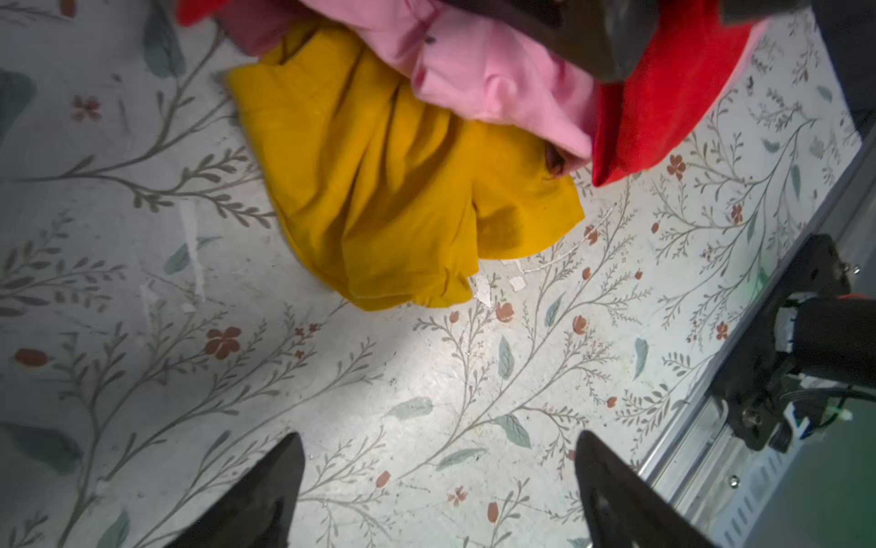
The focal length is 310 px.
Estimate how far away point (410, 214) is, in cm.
11.8
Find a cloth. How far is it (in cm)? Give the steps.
Pixel: (406, 189)
Endpoints: (292, 27), (475, 272)
Span in the image = √((475 − 292)² + (272 − 27)²) = 306 px
Physical span ≈ 13.5 cm
Depth = focal length × physical span / span in the image = 310 × 13.5 / 306 = 13.7 cm
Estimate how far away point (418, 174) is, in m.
0.132
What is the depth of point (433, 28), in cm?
11.4
